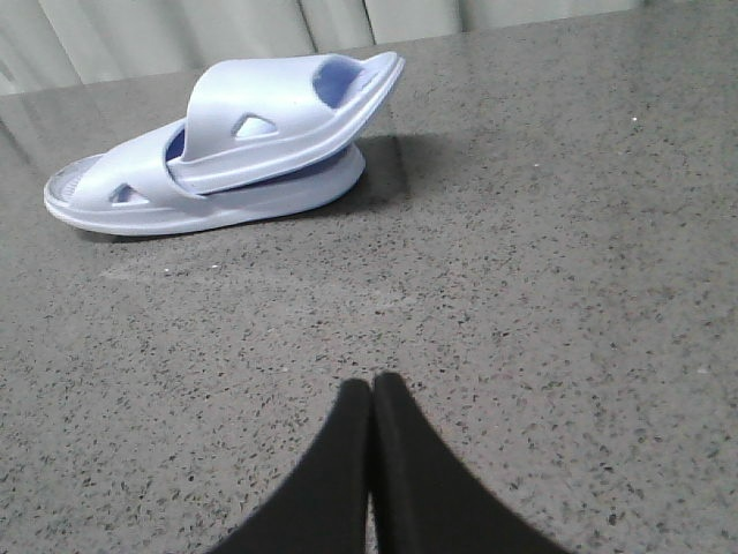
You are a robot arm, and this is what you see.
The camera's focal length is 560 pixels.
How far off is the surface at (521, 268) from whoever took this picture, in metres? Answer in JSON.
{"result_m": 0.293}
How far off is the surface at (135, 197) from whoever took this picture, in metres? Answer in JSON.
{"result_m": 0.396}
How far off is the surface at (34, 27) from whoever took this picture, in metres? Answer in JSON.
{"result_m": 0.757}
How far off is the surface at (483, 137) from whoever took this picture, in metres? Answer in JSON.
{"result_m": 0.405}
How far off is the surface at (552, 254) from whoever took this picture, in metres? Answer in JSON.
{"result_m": 0.294}
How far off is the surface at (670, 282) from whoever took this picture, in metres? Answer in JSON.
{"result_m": 0.261}
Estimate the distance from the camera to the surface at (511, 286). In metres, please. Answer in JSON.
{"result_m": 0.284}
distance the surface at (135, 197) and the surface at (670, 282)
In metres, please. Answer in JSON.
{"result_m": 0.336}
